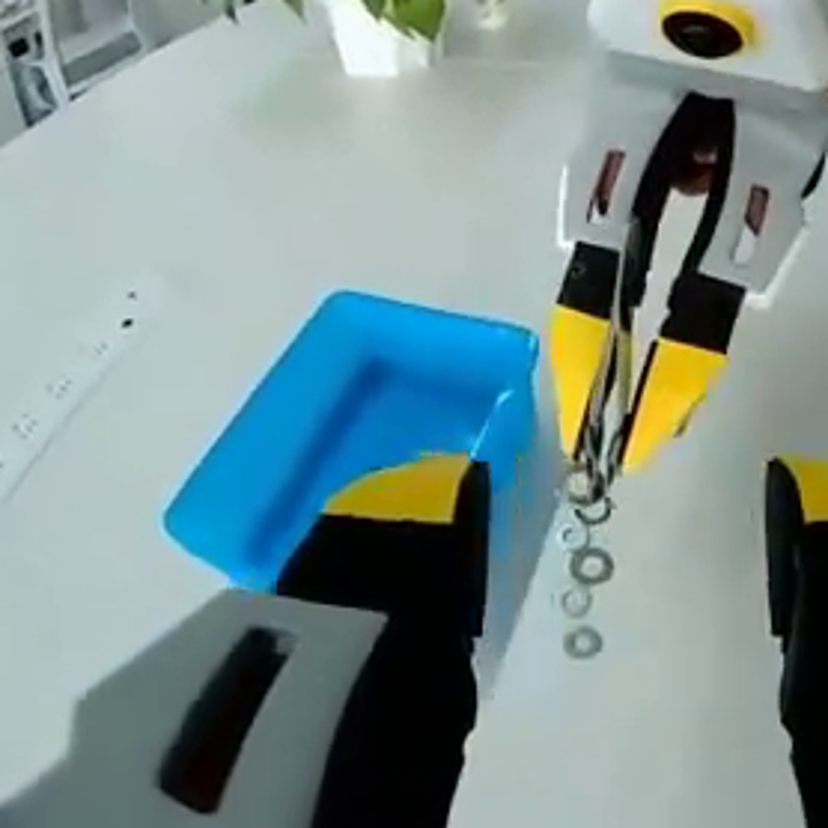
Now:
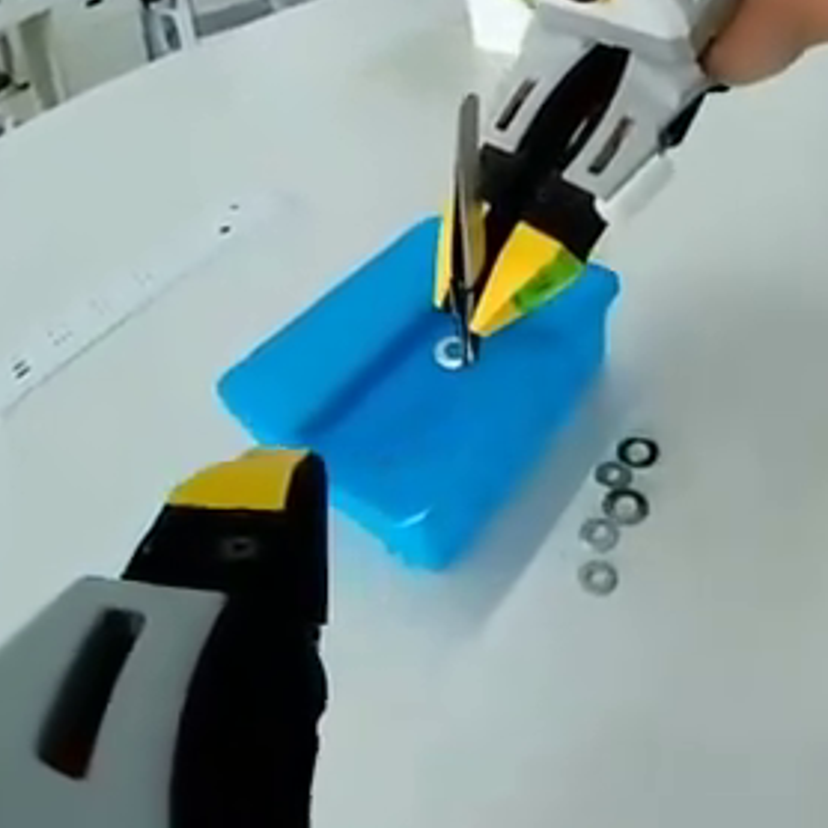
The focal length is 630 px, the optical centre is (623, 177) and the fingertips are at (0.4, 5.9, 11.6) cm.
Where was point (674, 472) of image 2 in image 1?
[634, 524]
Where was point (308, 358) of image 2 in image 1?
[245, 471]
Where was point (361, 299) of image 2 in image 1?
[282, 398]
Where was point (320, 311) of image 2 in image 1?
[248, 413]
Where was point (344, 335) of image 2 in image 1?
[272, 438]
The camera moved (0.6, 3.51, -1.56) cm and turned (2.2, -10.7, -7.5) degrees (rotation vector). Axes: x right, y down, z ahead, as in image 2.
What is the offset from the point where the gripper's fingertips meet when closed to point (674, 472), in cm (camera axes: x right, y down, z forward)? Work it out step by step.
Match in image 1: (634, 524)
Lens distortion: too large to triangulate
Depth ~ 26.0 cm
Right of the camera ~ 2.3 cm
Down from the camera ~ 13.2 cm
From the fingertips = (right, down, depth) - fingertips = (2.3, 13.2, 26.0) - (0.4, 5.9, 11.6) = (1.9, 7.3, 14.4) cm
Would closing now pinch that exact spot? no
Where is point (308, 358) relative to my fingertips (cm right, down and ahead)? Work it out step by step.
Match in image 1: (245, 471)
Lens distortion: too large to triangulate
Depth ~ 26.7 cm
Right of the camera ~ -15.1 cm
Down from the camera ~ 8.7 cm
From the fingertips = (right, down, depth) - fingertips = (-15.1, 8.7, 26.7) - (0.4, 5.9, 11.6) = (-15.5, 2.8, 15.1) cm
Would closing now pinch that exact spot? no
